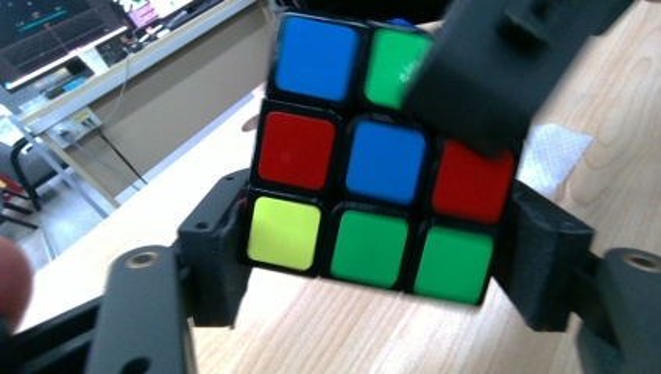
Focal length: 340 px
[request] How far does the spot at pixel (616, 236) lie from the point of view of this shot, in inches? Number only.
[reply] 6.4
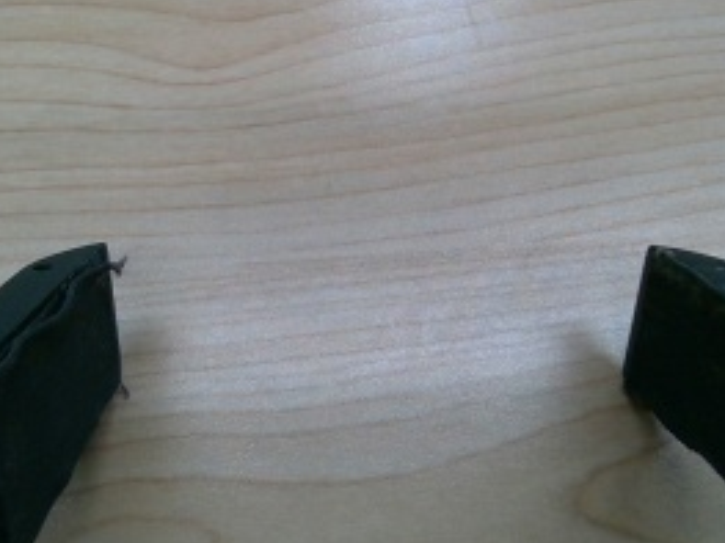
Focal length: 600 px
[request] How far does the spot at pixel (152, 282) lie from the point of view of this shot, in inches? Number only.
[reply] 4.2
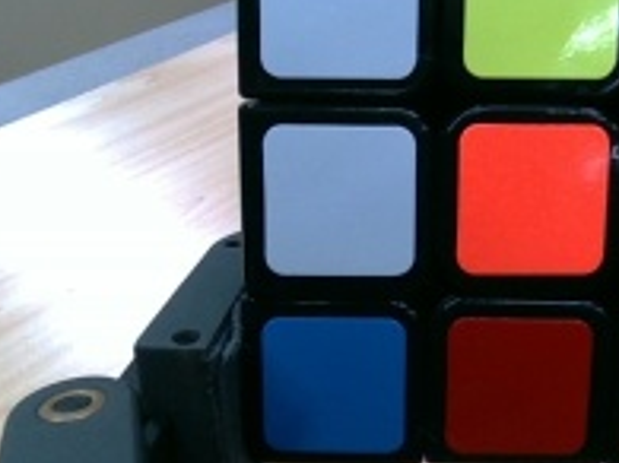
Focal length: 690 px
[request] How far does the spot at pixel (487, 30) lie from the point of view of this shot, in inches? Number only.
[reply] 2.8
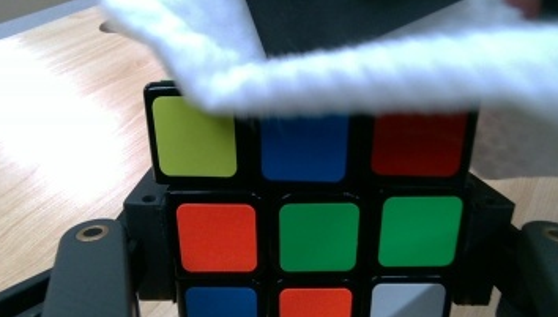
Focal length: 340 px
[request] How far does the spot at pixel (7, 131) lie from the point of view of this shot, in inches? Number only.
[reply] 10.2
